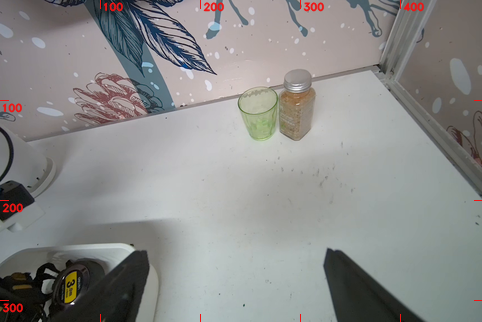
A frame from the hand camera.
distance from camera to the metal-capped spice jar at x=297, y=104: 12 inches
